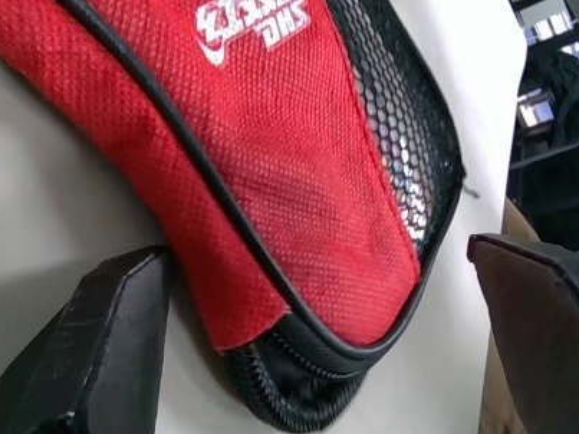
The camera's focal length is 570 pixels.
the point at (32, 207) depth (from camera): 3.6 inches
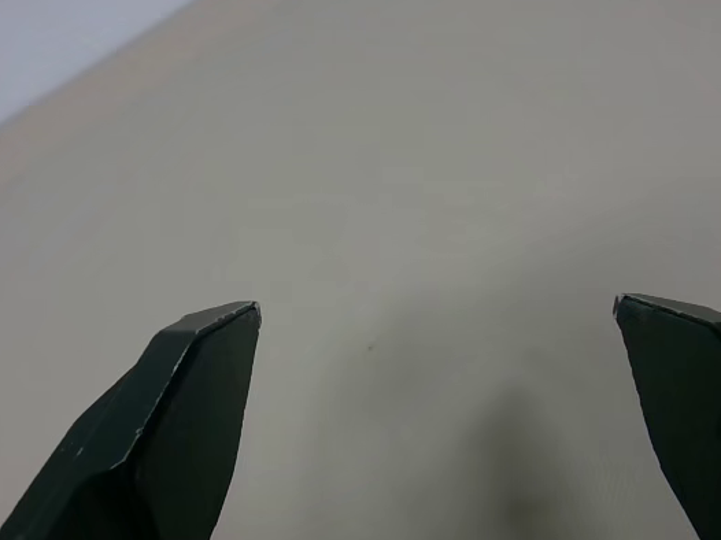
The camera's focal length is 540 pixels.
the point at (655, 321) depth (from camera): 3.5 inches
